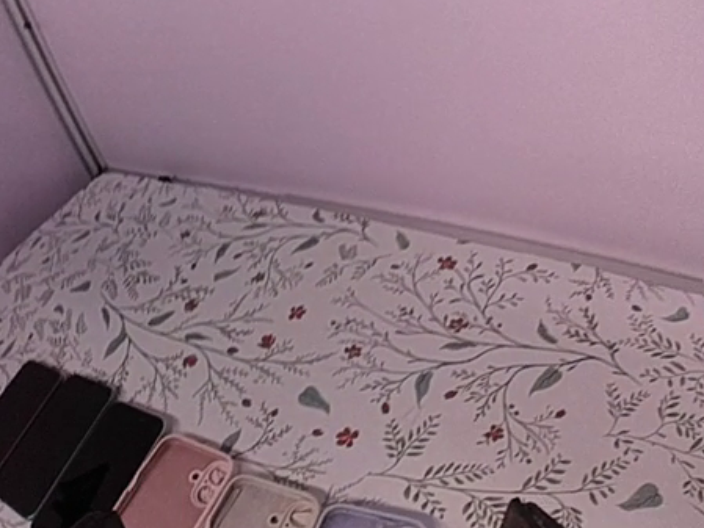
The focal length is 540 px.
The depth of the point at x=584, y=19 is 34.3 centimetres.
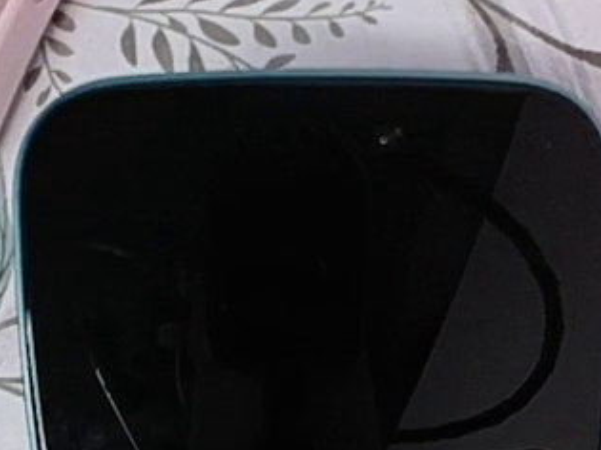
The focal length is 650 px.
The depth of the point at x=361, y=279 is 7.2 centimetres.
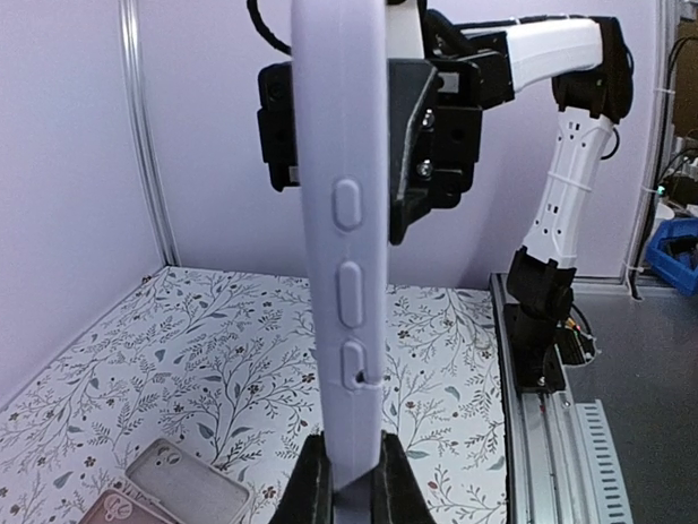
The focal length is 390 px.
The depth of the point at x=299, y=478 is 7.1 centimetres.
